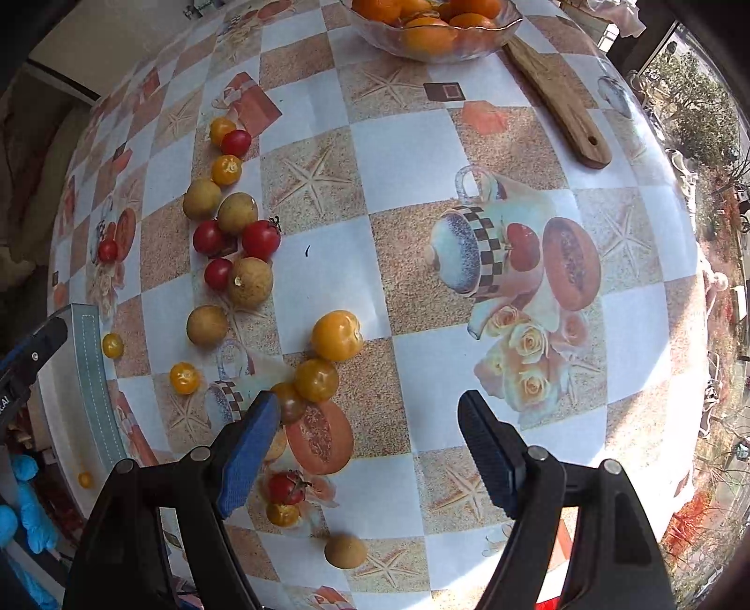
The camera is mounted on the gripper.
Which is nearer to bumping into the top border of the picture: the yellow tomato at (337, 339) or the red tomato at (261, 236)?
the red tomato
Which way, right or left, is the wrong direction to pan the camera to centre the red tomato at (261, 236)?
right
